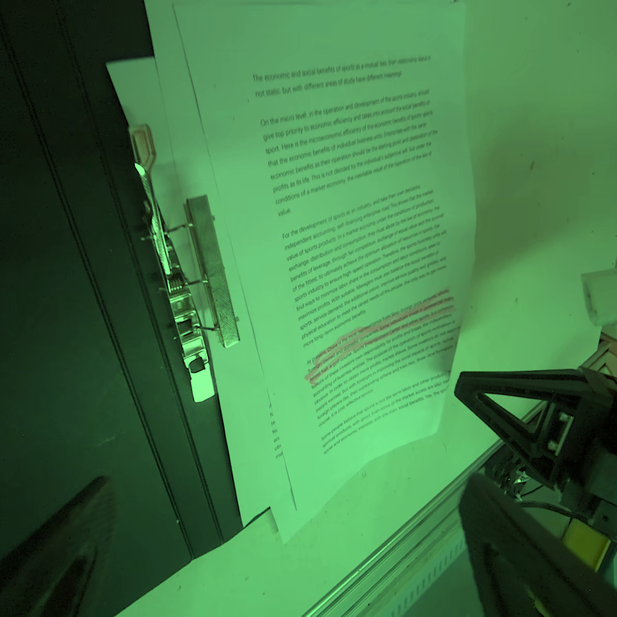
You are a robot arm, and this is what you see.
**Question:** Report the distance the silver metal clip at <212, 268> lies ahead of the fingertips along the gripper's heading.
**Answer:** About 9.2cm.

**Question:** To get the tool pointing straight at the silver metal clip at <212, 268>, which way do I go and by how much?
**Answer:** Left: 3.2cm, up: 2.9cm.

